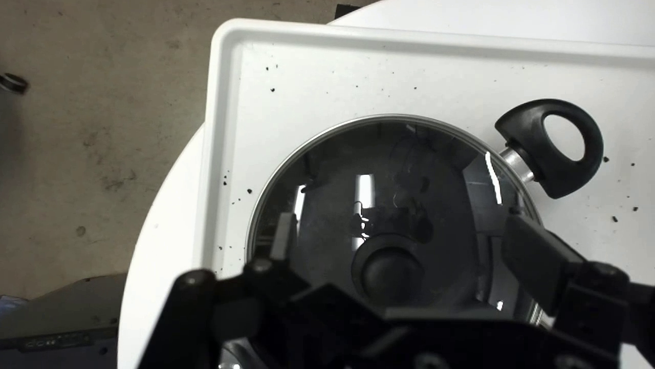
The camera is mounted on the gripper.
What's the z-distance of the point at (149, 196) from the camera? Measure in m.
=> 1.281 metres
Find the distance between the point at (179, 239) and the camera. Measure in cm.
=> 46.1 centimetres
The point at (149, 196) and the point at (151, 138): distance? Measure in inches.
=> 7.7 inches
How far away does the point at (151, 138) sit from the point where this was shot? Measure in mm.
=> 1267 millimetres
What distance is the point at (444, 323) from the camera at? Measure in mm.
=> 95 millimetres
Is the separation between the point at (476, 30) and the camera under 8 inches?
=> No
